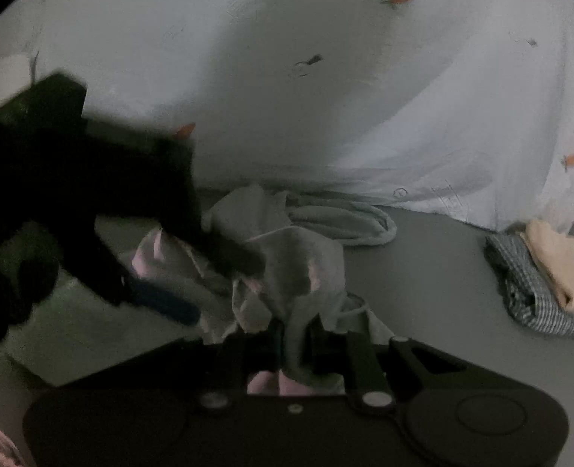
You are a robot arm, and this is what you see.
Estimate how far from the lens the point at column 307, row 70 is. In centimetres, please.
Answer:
42.6
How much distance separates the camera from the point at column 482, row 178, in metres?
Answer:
0.436
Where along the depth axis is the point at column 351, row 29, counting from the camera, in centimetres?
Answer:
36.8
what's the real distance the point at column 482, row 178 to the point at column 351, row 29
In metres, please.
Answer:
0.366
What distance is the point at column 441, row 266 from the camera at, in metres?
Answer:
0.393
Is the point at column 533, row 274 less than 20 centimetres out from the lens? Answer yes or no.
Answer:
No
